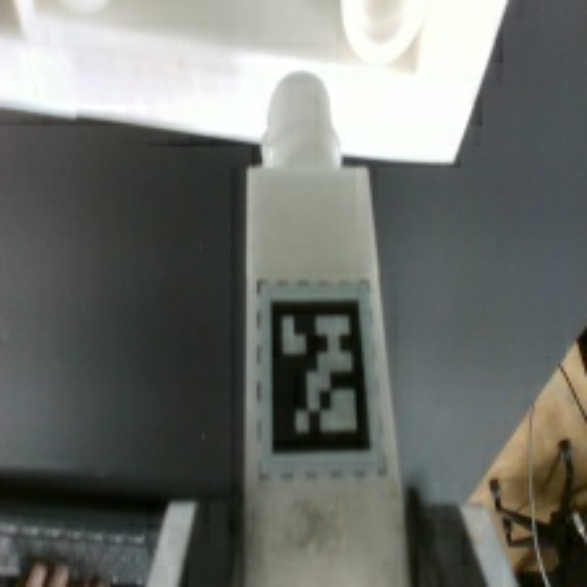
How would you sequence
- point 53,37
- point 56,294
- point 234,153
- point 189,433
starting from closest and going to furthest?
point 53,37, point 234,153, point 56,294, point 189,433

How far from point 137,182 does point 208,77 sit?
3.38 inches

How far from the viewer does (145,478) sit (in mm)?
433

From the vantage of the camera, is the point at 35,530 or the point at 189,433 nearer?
the point at 189,433

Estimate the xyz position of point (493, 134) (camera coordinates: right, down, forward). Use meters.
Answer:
(0.106, -0.047, 0.224)

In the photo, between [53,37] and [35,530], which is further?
[35,530]

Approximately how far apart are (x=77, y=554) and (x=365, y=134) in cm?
44.6

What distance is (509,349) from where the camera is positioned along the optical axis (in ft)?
1.056

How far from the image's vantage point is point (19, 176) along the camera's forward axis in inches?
9.27

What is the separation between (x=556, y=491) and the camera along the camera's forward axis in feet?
7.853

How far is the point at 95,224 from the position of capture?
254mm

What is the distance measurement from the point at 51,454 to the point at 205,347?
0.656ft

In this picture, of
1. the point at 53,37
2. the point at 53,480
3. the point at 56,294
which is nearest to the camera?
the point at 53,37

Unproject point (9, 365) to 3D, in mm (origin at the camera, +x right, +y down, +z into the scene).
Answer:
(-228, 34, 328)

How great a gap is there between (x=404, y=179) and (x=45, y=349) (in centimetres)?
27.4

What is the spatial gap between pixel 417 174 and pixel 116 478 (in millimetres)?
355

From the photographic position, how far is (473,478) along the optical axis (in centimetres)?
43.7

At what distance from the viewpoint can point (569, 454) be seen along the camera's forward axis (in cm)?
217.3

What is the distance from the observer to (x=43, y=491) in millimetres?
446

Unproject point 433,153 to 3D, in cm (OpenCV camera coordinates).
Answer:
(6.3, -3.6, 19.3)

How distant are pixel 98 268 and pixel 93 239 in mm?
17

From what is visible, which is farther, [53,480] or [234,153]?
[53,480]

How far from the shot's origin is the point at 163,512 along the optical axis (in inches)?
18.36
